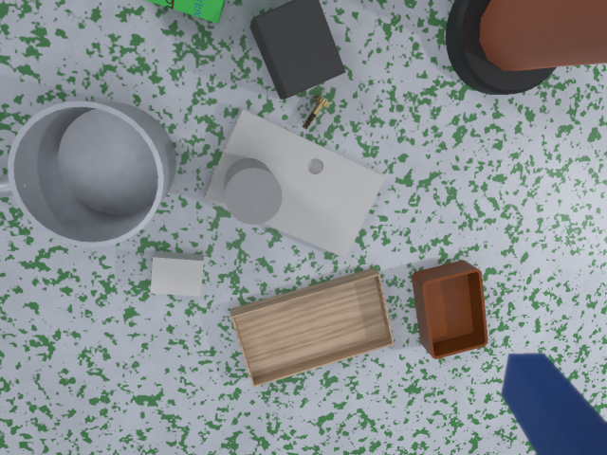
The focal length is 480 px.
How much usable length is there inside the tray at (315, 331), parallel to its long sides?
11.7 cm

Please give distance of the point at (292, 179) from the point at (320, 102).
5.9 cm

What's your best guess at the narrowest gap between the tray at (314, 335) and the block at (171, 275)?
2.9 cm

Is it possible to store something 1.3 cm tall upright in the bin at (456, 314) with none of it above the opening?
yes

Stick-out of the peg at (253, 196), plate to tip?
5.8 cm

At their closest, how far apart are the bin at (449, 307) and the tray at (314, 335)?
2.7 cm

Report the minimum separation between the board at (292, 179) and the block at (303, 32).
1.7 cm

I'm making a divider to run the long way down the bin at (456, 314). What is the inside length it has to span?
6.5 cm

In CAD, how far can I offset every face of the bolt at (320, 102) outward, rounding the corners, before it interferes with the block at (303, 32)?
0.7 cm

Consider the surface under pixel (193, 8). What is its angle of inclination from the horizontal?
39°

